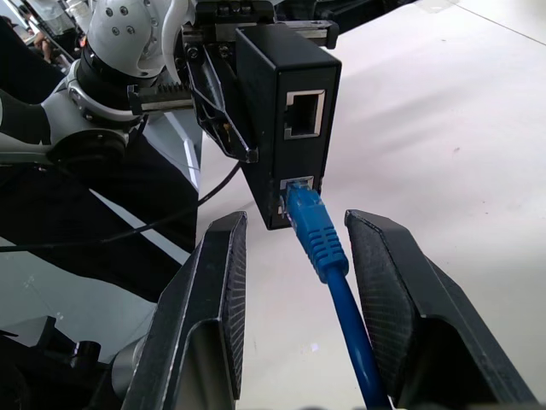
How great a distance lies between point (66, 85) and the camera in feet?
0.81

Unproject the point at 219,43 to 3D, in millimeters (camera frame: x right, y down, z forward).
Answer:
(-21, -68, 142)

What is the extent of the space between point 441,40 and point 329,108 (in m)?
0.39

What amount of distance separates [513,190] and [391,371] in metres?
0.21

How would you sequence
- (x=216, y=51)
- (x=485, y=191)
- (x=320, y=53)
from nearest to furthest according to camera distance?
1. (x=320, y=53)
2. (x=216, y=51)
3. (x=485, y=191)

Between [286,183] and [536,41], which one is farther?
[536,41]

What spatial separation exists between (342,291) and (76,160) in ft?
0.84

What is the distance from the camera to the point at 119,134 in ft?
0.88

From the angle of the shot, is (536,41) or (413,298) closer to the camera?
(413,298)

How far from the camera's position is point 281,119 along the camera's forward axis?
9.5cm

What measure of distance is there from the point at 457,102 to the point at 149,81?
0.27m

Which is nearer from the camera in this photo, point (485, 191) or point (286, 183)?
point (286, 183)

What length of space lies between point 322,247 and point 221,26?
10.8 cm

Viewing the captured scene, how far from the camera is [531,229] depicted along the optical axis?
7.82 inches

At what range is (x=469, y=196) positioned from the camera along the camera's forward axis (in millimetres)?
233

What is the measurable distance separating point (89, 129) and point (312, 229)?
230 mm

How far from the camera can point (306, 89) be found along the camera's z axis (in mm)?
92

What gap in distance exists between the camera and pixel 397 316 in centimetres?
6.3

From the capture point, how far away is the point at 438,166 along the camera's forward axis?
0.27 m

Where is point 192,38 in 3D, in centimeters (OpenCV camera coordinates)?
(-3.1, -6.8, 13.8)

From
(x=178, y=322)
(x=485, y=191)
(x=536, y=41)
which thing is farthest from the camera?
(x=536, y=41)

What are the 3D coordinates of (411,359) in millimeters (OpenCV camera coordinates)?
(26, 28, 60)

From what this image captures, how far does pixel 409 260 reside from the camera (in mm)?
67
